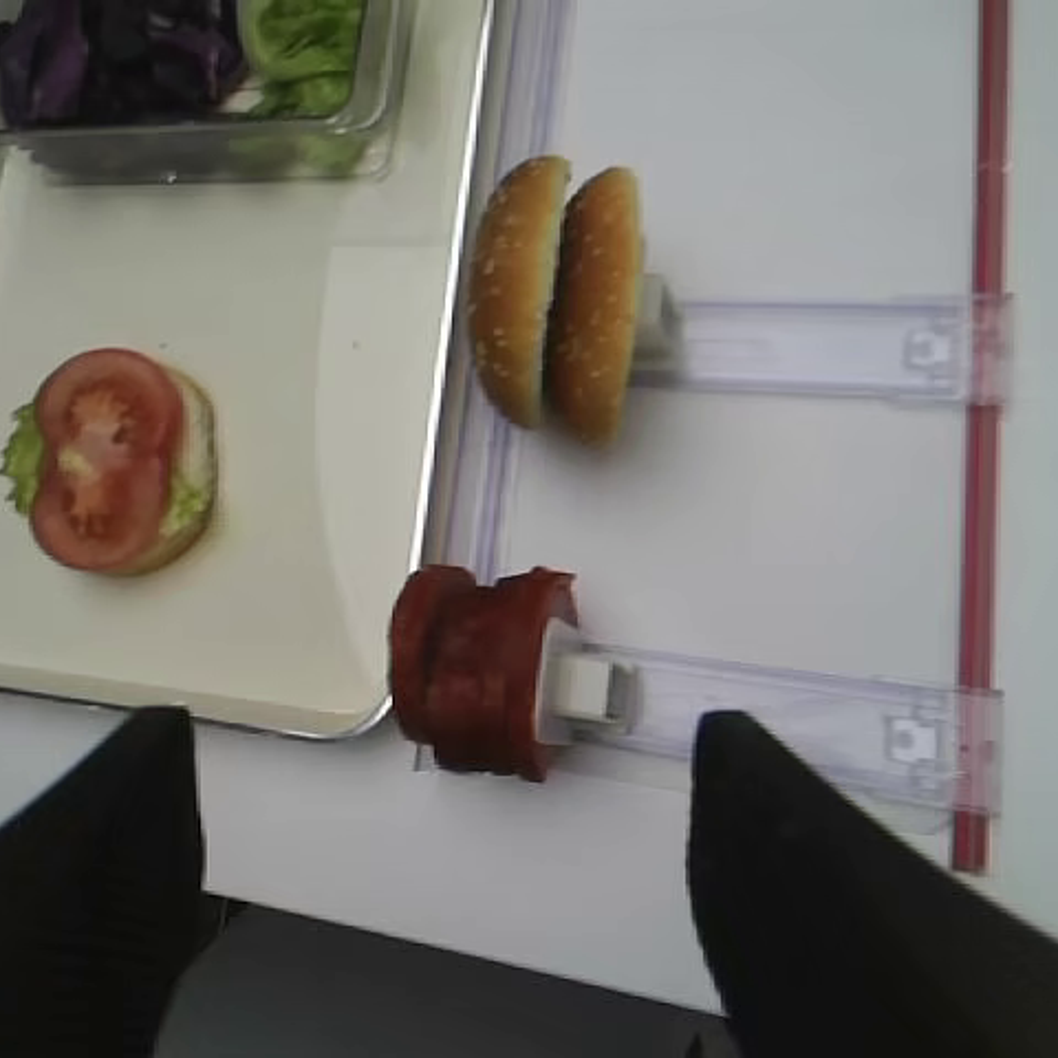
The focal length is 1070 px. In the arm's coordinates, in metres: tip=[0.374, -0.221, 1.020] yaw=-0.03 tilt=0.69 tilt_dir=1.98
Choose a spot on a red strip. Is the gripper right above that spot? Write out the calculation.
Red strip: pixel (992, 142)
Going straight down, the gripper lands at: (699, 771)
Error right in the picture ≈ 0.109 m
Error up in the picture ≈ 0.215 m
Picture right, in the arm's axes = (cos(yaw), sin(yaw)) = (cos(-0.03), sin(-0.03)) = (1.000, -0.030)
Picture up, in the arm's axes = (-sin(yaw), cos(yaw)) = (0.030, 1.000)
Move = error right × picture right + error up × picture up = 0.109 × (1.000, -0.030) + 0.215 × (0.030, 1.000) = (0.115, 0.212) m
New position = tip + move = (0.374, -0.221) + (0.115, 0.212) = (0.489, -0.009) m
Length of the move = √(0.115² + 0.212²) = 0.241 m
Lined up (within 0.02 m)? 0.241 ≥ 0.02, so no
